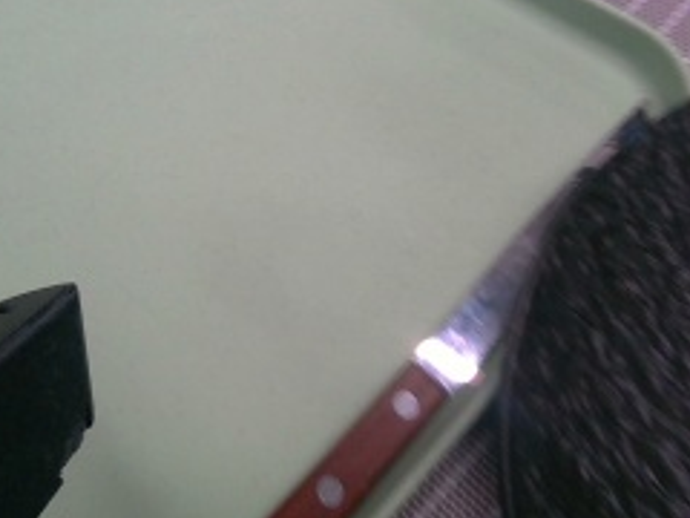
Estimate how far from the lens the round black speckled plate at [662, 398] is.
The round black speckled plate at [662, 398] sits about 144 mm away.

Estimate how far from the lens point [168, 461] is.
Point [168, 461] sits about 162 mm away.

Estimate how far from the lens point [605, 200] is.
Point [605, 200] sits about 156 mm away.

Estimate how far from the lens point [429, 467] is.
Point [429, 467] sits about 153 mm away.

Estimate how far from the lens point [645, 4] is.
Point [645, 4] sits about 206 mm away.

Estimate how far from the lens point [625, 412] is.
Point [625, 412] sits about 142 mm away.

